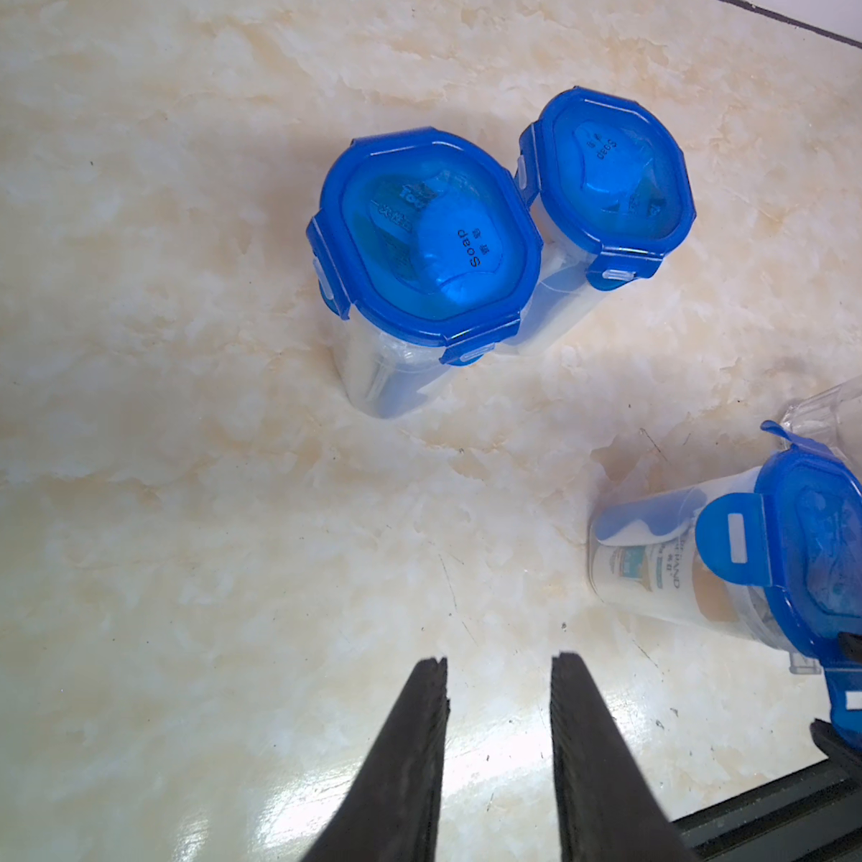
> Could you tell me the width of the blue lid at pixel x=424, y=238 (centimetres)? Format: JSON
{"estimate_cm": 8.4}
> What's the camera depth reading for the blue lid at pixel x=424, y=238 (centimetres)? Format: JSON
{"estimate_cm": 17.8}
